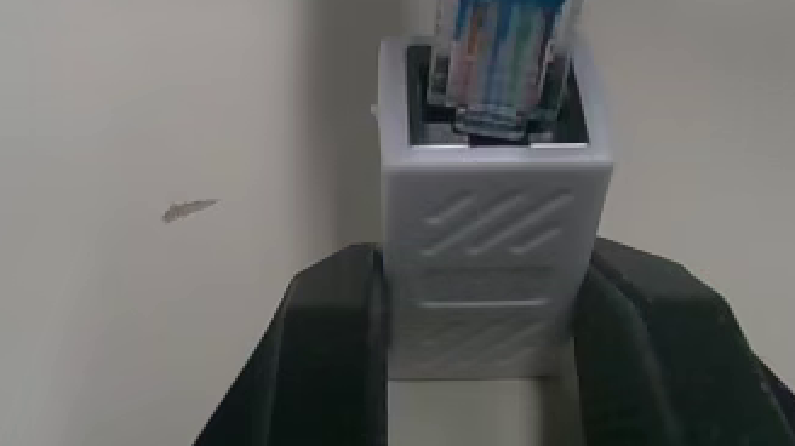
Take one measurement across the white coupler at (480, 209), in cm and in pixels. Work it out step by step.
Physical span: about 2.0 cm
Opposite edges: (381, 209), (602, 209)
Span in pixels = 602 - 381 = 221 px
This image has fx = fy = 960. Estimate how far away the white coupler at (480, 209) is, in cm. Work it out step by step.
Depth = focal length * physical span / span in pixels = 960 * 2.0 / 221 = 8.7 cm
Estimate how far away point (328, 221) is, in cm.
12.0
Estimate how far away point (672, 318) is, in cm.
7.5
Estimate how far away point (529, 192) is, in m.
0.084
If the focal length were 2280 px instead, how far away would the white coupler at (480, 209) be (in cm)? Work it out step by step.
Depth = focal length * physical span / span in pixels = 2280 * 2.0 / 221 = 20.6 cm
